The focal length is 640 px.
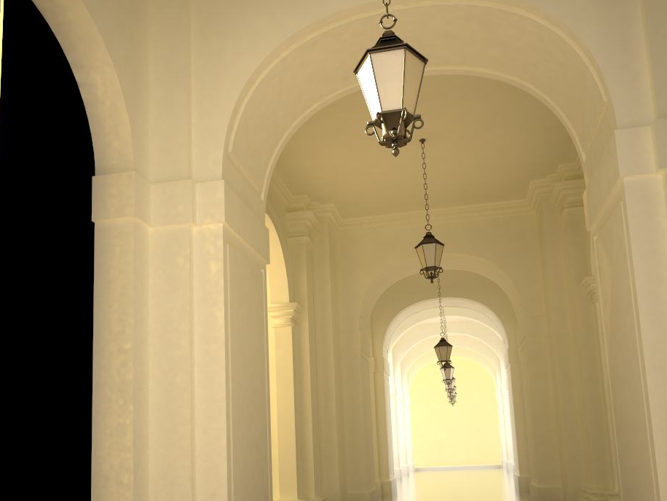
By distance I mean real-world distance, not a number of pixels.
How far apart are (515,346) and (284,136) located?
12.3 metres

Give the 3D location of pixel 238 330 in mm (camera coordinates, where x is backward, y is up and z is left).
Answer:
(-6279, -791, 943)

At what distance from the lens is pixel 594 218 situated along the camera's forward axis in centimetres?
655

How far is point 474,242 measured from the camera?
566 inches

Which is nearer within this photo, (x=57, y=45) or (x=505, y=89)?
(x=57, y=45)

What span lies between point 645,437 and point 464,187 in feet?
28.9

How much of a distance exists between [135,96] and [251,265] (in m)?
1.97

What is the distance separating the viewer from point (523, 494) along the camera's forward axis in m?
16.0

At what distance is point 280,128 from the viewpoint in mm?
7617

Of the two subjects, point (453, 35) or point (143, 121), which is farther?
point (453, 35)

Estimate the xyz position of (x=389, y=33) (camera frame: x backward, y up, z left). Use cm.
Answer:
(-459, 144, -38)

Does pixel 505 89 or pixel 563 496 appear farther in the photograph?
pixel 563 496

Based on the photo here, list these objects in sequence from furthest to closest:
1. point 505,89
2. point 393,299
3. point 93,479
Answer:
point 393,299 > point 505,89 > point 93,479

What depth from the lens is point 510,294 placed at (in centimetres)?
1484

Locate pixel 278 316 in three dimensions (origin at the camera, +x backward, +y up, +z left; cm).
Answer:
(-1252, -130, 108)

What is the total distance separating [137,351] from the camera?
5648 millimetres

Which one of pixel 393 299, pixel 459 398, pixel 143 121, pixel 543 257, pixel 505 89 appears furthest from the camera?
pixel 459 398

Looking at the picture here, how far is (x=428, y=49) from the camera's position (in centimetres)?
733

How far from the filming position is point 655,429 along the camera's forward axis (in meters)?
4.94

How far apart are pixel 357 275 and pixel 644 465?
982cm

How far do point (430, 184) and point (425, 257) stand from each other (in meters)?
3.02

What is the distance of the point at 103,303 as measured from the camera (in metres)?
5.77

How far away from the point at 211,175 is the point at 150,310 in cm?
144
